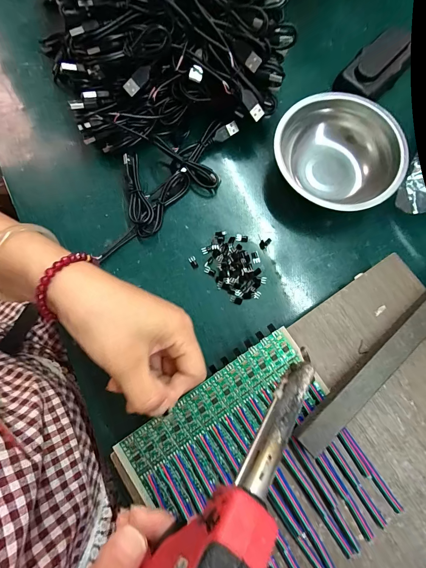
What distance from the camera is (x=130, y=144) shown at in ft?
1.04

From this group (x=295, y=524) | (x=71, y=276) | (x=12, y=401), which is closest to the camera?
(x=71, y=276)

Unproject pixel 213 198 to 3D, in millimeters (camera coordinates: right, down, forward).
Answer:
(1, -94, 327)

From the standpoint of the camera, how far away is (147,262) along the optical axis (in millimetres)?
302

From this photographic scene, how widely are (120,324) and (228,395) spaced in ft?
0.36

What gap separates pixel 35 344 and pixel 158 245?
211 mm

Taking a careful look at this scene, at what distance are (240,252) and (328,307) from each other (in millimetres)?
97

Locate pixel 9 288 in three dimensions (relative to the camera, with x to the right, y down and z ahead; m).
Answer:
(-0.145, 0.003, 0.213)

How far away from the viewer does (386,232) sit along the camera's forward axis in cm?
31.5

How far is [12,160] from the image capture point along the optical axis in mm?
324

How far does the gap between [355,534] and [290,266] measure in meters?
0.22

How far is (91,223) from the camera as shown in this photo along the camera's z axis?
0.31 m

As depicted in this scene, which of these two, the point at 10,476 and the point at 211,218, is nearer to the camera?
the point at 10,476

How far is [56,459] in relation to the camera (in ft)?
0.82

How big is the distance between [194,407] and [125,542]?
97 millimetres

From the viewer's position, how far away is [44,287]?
0.19 meters

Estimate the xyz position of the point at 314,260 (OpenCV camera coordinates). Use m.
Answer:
(0.104, -0.025, 0.308)

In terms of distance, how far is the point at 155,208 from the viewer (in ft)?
1.00

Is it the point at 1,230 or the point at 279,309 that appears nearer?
the point at 1,230

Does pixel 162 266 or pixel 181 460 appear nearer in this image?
pixel 181 460

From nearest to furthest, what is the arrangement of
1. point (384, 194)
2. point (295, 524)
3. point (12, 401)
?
point (295, 524) → point (12, 401) → point (384, 194)

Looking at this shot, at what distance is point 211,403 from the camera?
0.792ft

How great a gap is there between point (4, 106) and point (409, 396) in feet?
1.66
